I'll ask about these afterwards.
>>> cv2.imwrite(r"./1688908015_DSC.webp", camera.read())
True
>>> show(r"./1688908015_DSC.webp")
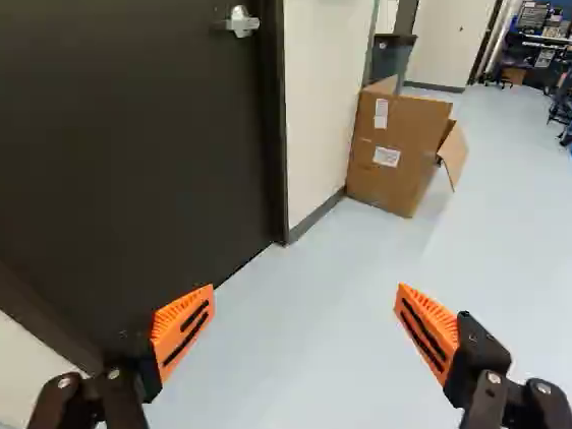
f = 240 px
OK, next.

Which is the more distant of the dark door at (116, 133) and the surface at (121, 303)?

surface at (121, 303)

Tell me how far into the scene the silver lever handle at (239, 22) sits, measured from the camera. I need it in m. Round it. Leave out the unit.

0.76

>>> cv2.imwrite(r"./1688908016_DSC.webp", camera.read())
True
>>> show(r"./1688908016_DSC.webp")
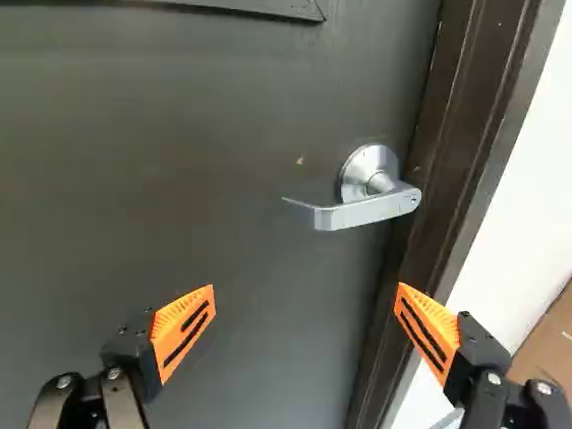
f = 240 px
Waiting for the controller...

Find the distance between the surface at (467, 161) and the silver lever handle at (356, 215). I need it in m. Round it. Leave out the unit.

0.14

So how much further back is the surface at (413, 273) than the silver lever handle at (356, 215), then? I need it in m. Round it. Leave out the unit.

0.12

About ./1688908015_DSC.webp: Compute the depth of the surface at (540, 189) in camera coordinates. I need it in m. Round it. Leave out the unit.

1.90

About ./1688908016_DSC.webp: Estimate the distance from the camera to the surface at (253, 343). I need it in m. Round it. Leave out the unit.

0.34

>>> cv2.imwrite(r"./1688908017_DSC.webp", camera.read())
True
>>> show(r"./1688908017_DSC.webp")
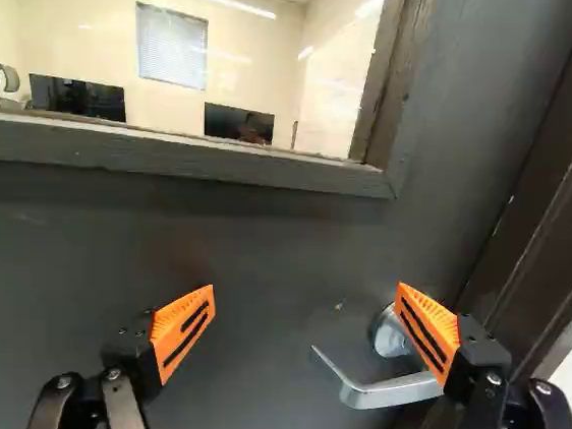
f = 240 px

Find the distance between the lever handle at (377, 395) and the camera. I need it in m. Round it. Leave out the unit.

0.18

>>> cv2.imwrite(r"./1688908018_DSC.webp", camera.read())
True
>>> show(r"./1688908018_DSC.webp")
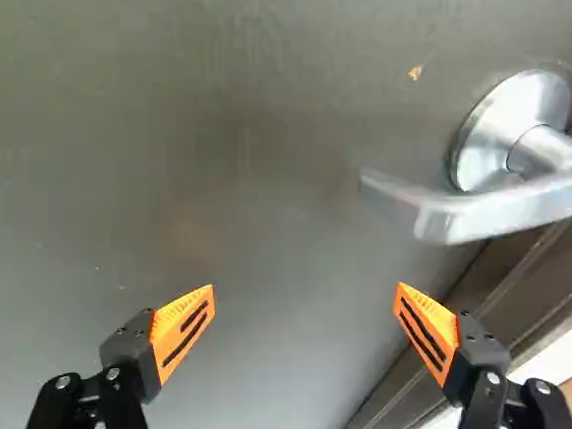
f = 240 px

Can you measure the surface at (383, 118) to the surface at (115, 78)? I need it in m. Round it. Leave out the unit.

0.14

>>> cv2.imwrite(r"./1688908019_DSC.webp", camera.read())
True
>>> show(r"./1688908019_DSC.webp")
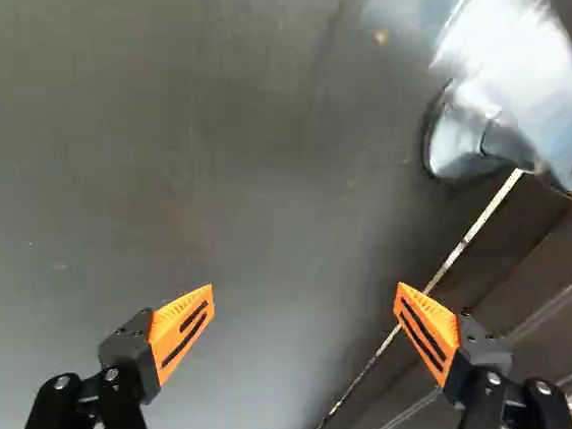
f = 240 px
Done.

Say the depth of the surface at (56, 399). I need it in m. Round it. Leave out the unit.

0.09

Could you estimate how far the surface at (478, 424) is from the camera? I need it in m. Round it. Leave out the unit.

0.08

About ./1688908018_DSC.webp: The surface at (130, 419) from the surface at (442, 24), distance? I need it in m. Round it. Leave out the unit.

0.22

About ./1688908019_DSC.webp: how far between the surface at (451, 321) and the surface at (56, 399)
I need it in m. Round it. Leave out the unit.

0.19

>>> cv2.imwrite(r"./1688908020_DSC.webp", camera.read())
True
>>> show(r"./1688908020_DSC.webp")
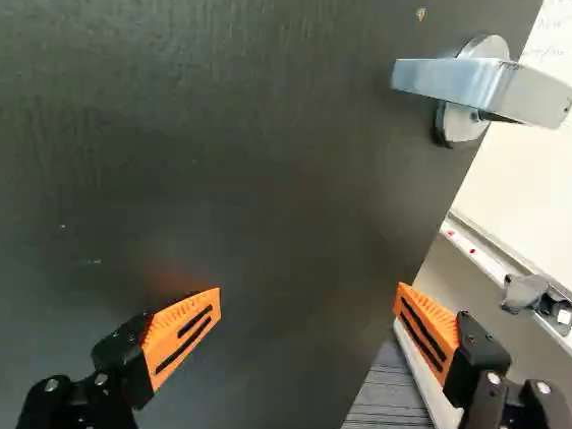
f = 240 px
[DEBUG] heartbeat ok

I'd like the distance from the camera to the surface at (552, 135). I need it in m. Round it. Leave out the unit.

0.56

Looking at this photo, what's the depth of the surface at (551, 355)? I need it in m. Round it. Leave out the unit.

0.54

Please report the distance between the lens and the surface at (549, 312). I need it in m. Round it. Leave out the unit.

0.46

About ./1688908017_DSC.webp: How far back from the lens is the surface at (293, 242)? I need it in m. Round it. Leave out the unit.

0.20

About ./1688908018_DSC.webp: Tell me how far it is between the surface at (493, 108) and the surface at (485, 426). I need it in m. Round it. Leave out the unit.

0.17

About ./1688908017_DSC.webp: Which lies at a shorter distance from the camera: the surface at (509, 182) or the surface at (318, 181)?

surface at (318, 181)

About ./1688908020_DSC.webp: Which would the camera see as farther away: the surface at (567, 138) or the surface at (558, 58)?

surface at (558, 58)

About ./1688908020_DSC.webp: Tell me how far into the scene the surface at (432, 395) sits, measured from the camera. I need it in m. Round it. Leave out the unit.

0.84

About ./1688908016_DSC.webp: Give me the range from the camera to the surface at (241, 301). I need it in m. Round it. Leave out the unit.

0.30

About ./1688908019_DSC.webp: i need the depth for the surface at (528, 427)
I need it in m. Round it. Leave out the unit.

0.08

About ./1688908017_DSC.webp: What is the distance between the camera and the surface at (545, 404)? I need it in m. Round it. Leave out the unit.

0.08

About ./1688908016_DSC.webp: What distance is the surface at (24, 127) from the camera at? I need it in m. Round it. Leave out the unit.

0.18

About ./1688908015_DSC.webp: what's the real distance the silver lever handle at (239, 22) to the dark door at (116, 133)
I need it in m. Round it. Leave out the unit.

0.47

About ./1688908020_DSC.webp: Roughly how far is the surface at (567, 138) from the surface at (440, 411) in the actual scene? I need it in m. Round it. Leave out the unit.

0.94

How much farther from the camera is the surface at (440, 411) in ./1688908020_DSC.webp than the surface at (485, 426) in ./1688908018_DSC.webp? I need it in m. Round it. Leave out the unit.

0.72

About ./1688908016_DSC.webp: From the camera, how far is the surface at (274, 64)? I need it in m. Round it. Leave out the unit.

0.22

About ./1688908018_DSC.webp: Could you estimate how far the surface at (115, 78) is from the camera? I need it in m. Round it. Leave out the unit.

0.12

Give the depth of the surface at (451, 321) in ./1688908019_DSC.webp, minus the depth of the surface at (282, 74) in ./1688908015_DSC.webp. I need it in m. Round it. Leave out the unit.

-0.81

